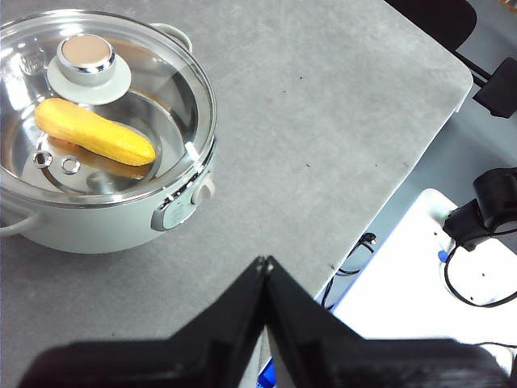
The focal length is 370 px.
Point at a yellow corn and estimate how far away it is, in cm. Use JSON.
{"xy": [67, 121], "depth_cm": 38.9}
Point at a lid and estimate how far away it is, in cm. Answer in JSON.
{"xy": [167, 104], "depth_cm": 46.6}
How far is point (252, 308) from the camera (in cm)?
9.8
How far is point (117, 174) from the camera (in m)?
0.431
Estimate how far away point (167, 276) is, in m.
0.432
